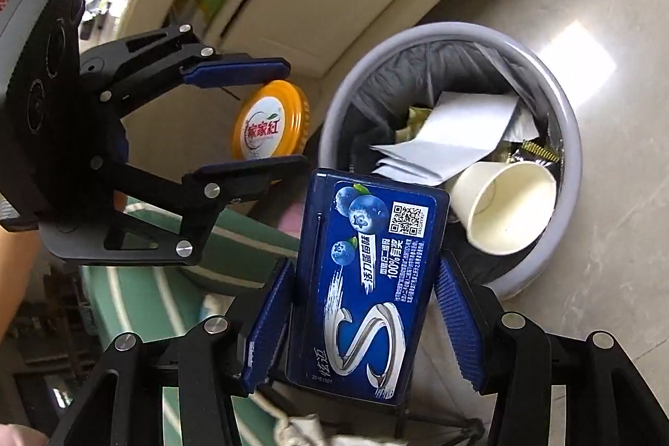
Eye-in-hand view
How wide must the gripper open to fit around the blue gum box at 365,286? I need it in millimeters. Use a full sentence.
The blue gum box at 365,286 is roughly 46 mm across.
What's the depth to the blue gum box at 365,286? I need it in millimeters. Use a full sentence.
Looking through the camera, the blue gum box at 365,286 is about 103 mm away.
